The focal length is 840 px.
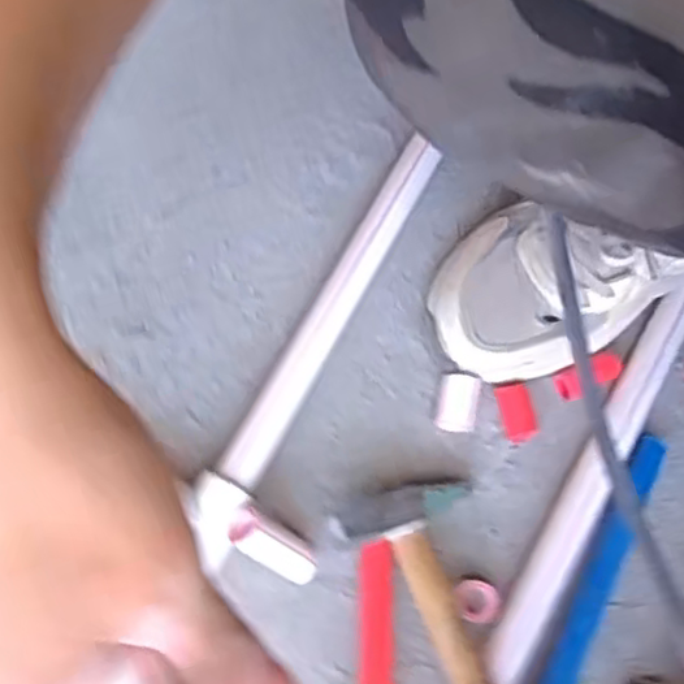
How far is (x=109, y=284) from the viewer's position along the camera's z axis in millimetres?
573

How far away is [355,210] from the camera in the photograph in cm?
61.6

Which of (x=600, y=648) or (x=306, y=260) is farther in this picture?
(x=306, y=260)

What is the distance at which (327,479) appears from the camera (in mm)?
555

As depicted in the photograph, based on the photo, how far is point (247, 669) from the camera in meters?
0.213

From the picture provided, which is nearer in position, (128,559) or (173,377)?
(128,559)

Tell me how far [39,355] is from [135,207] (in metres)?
0.429

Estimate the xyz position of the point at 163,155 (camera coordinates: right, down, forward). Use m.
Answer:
(-0.128, -0.130, 0.601)

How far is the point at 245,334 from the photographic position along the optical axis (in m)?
0.577

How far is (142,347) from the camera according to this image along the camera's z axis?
0.566m

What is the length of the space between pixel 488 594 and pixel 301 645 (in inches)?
4.86

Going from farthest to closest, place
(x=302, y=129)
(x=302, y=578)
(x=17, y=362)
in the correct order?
(x=302, y=129) → (x=302, y=578) → (x=17, y=362)

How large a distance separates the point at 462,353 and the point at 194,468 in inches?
7.49

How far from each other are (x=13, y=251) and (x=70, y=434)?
0.042 meters

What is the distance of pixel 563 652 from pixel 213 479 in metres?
0.246

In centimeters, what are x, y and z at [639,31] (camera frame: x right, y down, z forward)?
(5.5, -5.7, 17.1)

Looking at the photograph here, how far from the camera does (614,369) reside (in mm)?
585

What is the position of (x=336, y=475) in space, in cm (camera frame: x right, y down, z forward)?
(-0.5, 9.0, 55.7)

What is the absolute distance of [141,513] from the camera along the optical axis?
0.183 m

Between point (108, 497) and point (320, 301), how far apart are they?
39.2 cm

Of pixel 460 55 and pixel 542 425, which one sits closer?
pixel 460 55

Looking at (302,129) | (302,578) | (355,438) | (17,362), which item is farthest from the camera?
(302,129)

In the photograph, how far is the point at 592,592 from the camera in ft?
1.769
